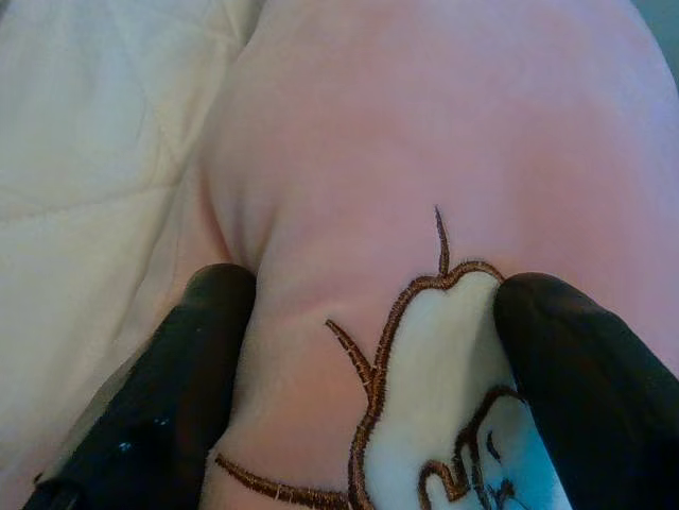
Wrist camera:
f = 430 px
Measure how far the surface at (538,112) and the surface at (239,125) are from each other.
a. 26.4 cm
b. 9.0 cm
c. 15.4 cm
b
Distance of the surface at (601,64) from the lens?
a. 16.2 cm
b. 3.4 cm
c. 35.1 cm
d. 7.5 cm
a
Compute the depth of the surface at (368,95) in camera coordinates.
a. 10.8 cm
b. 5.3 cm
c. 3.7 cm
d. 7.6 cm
a
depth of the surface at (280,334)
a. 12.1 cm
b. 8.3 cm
b
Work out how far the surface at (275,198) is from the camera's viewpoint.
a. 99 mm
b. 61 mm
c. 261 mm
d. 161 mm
a
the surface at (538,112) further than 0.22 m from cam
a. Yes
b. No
b
